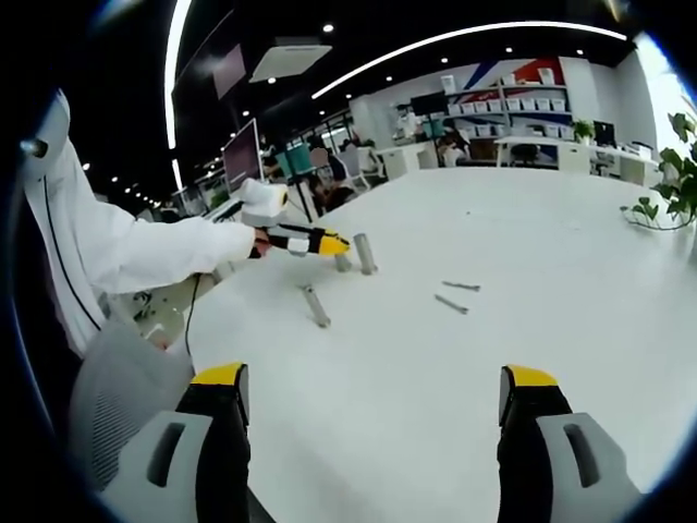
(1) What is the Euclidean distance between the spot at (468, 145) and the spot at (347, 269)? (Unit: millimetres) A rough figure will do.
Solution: About 4866 millimetres
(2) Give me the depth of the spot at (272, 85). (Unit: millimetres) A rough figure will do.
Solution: About 3107 millimetres
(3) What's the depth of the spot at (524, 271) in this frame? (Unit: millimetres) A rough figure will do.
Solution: About 262 millimetres
